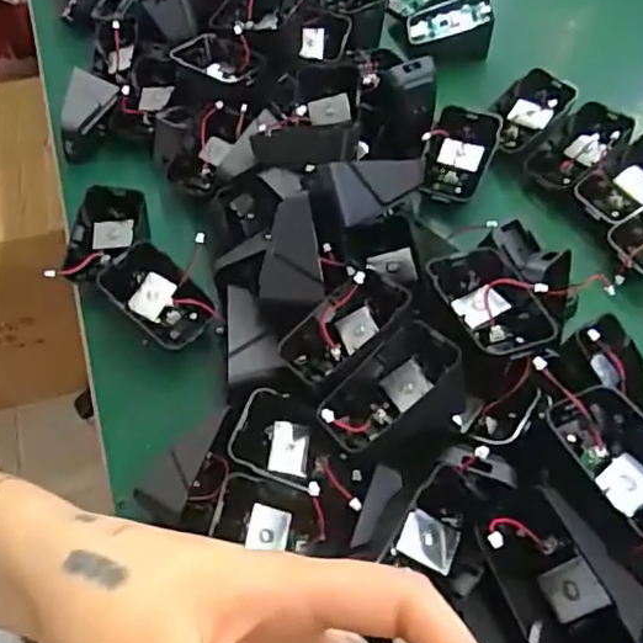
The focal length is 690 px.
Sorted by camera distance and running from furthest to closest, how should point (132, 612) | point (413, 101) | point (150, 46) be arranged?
point (150, 46) → point (413, 101) → point (132, 612)

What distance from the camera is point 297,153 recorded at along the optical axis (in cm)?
45.1

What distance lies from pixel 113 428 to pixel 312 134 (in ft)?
0.746

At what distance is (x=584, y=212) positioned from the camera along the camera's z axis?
0.477 m

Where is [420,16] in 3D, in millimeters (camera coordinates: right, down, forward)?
(84, -262, 591)

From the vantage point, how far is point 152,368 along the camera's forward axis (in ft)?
1.451

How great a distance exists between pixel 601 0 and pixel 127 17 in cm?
68.9

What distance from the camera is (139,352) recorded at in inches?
17.45

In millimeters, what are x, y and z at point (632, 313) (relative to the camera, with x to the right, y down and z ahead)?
(199, -5, 451)

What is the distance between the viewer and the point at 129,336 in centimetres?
44.5

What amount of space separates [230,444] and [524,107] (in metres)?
0.341

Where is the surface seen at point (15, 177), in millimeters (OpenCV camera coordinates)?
(-472, -221, 1043)

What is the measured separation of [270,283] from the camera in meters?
0.382

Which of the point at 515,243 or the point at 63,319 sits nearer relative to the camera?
the point at 515,243

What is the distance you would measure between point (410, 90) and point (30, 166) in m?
0.755

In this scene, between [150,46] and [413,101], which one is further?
[150,46]

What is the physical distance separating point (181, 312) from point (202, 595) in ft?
0.809

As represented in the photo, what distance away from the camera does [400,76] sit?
470 millimetres

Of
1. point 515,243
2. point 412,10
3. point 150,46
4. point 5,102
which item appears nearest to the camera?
point 515,243

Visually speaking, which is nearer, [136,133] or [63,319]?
[136,133]

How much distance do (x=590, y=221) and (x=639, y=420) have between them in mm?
199

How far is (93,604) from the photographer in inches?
7.74

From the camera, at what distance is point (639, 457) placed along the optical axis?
1.053 ft
